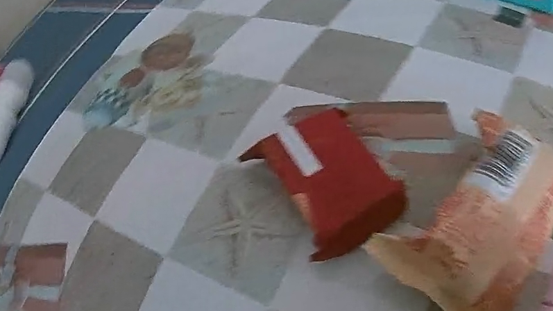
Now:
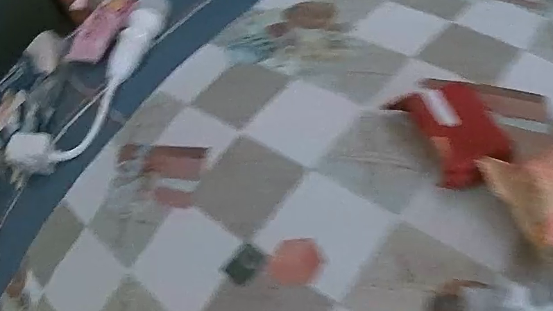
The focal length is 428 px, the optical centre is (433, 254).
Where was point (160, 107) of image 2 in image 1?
[23, 197]
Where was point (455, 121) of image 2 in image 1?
[316, 167]
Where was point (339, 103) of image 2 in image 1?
[194, 162]
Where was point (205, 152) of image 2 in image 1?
[65, 248]
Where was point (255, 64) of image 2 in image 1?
[109, 126]
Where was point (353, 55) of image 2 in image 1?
[210, 94]
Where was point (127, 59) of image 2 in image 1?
out of view
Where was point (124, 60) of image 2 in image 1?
out of view
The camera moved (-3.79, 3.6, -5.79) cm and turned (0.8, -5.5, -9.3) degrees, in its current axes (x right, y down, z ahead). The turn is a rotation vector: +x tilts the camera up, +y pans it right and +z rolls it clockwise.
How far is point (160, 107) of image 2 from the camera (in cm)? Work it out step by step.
Match in image 1: (23, 197)
Lens distortion: too large to triangulate
Depth by eye ≈ 27.6 cm
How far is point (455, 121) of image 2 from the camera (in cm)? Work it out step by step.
Match in image 1: (316, 167)
Lens distortion: small
Corrected for the turn = (316, 167) rotated by (-0.8, 5.5, 9.3) degrees = (374, 161)
Shift in x = 374 - 455 = -81 px
Pixels from centre = 374 - 433 = -59 px
Depth = (focal length · move right - pixels from centre · move ahead) / shift = (428 · (-3.79) - (-59) · (-5.79)) / (-81) = (-1622.12 - 341.61) / (-81) = -1963.73 / (-81) = 24.2 cm
